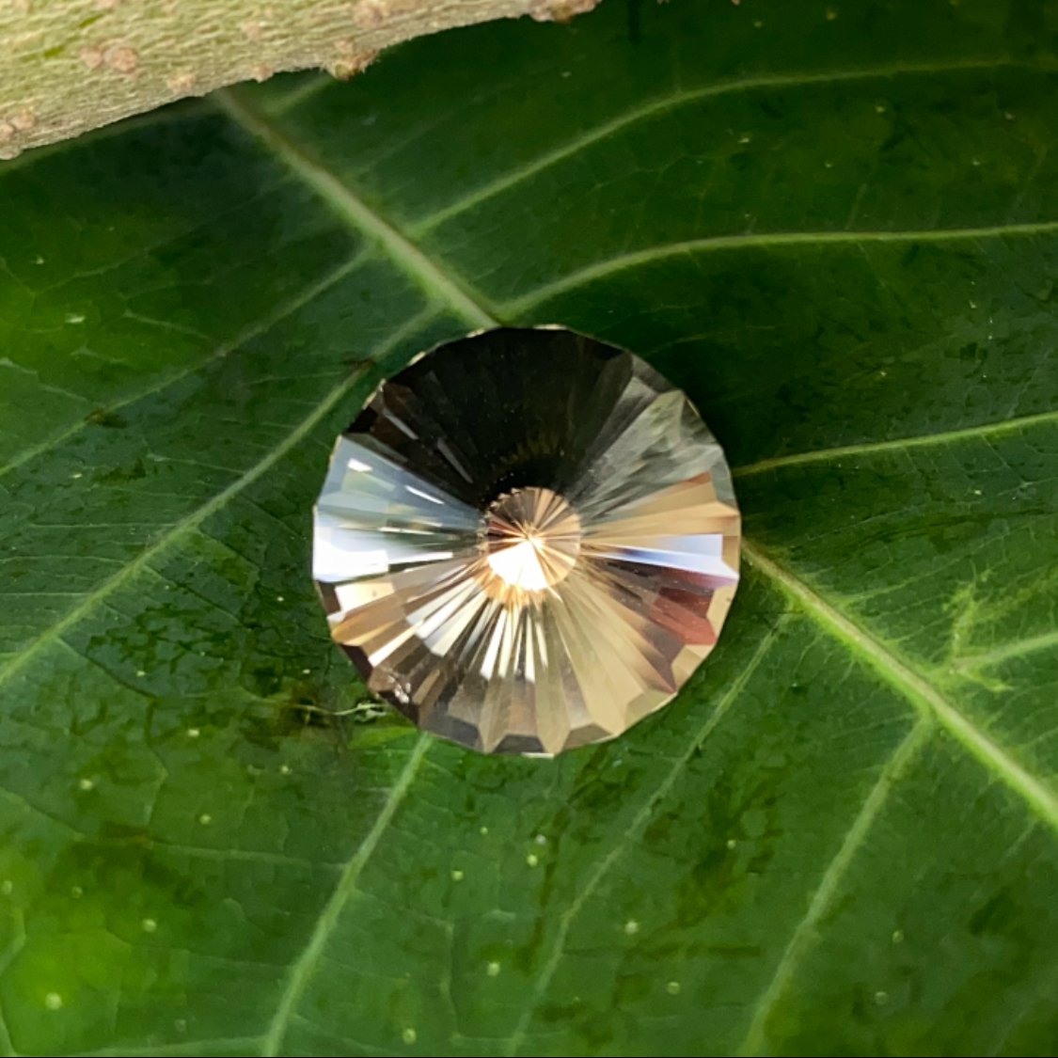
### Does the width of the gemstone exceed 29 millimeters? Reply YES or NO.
NO

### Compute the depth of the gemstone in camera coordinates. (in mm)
48 millimeters

